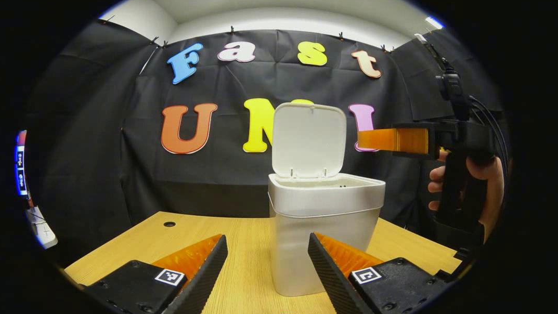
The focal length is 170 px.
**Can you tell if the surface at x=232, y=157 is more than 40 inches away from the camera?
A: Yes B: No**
B

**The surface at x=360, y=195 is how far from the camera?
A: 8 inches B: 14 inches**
A

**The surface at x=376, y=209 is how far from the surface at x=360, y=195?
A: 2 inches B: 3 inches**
A

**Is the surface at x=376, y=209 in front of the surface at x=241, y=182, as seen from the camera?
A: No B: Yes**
B

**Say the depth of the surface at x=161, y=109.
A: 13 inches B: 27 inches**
B

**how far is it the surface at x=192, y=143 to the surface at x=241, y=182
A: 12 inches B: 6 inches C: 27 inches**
A

